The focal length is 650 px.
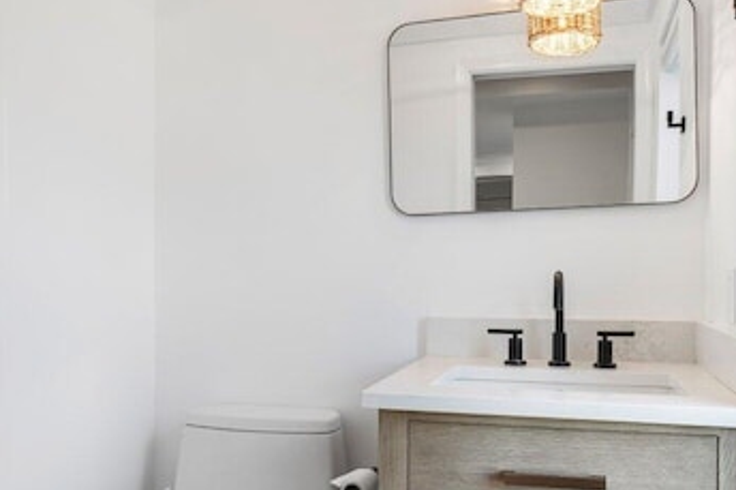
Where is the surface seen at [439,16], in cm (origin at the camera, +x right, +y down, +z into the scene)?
(21, -64, 189)

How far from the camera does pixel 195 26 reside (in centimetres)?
212

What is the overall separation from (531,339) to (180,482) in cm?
106

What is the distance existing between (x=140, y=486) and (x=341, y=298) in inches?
33.5

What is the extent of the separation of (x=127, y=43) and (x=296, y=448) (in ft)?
4.22

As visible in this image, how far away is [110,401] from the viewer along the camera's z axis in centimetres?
188

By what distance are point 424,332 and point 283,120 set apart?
0.76 metres

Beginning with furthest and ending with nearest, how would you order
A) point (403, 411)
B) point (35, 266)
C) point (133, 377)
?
point (133, 377)
point (35, 266)
point (403, 411)

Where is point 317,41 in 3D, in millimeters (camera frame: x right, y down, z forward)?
(-142, -591, 1992)

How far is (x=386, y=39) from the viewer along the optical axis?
6.33ft

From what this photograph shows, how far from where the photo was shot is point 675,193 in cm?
166

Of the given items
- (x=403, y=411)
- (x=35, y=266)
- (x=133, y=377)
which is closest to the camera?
(x=403, y=411)

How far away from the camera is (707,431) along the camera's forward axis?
1.08 metres

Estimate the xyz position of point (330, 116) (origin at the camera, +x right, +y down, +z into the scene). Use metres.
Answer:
(-0.10, -0.37, 1.97)

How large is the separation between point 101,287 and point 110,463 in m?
0.50

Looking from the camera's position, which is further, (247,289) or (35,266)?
(247,289)

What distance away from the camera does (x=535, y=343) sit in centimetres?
172

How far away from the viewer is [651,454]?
1.10 meters

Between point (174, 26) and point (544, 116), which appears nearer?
point (544, 116)

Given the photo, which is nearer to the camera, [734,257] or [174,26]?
[734,257]

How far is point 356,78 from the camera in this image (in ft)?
6.40

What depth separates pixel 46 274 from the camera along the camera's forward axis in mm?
1693

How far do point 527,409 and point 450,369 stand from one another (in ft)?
1.42
